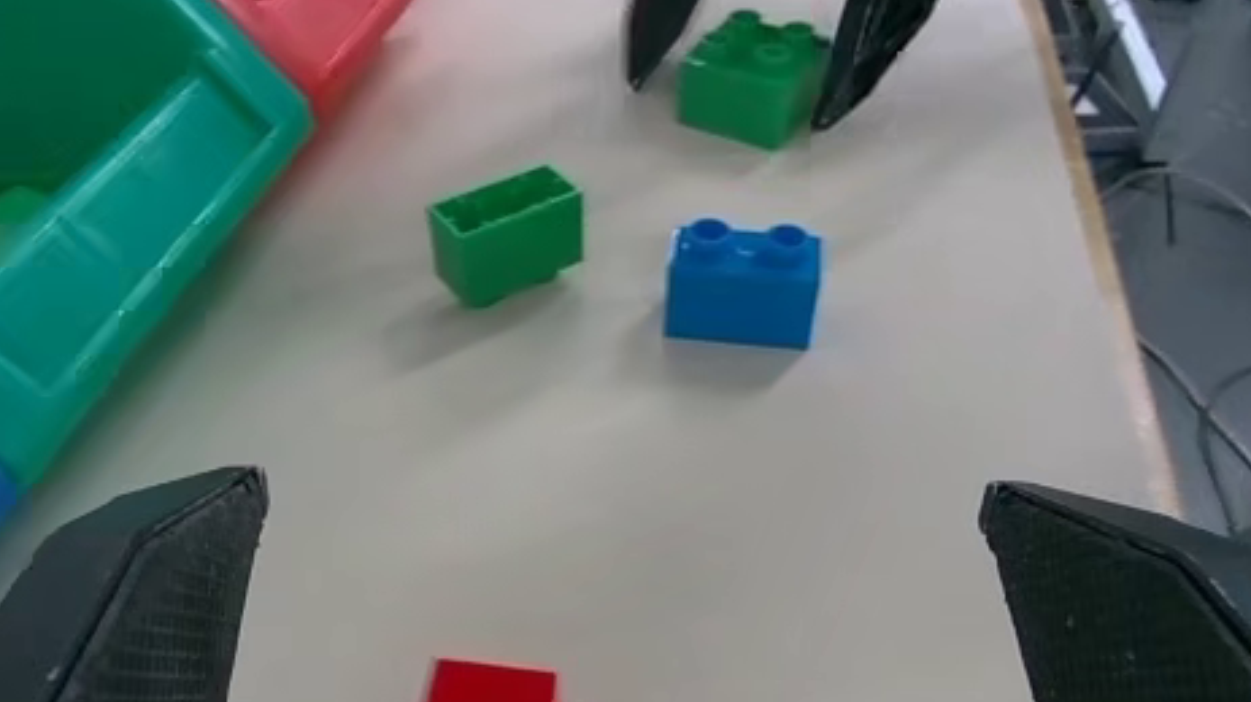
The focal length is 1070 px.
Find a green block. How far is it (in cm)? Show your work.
Pixel: (506, 236)
Endpoints: (437, 263), (582, 211)
Size in the image = sqrt((582 - 437)^2 + (263 - 211)^2) = 154 px
True size: about 3.6 cm
Depth = focal length * true size / size in the image = 1070 * 3.6 / 154 = 25.0 cm
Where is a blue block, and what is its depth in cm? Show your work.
Pixel: (747, 290)
Endpoints: (667, 278), (818, 288)
Size in the image = sqrt((818 - 667)^2 + (288 - 278)^2) = 151 px
True size: about 3.2 cm
Depth = focal length * true size / size in the image = 1070 * 3.2 / 151 = 22.7 cm
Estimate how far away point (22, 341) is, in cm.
19.2
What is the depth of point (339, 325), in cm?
25.6
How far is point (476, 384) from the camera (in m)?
0.24
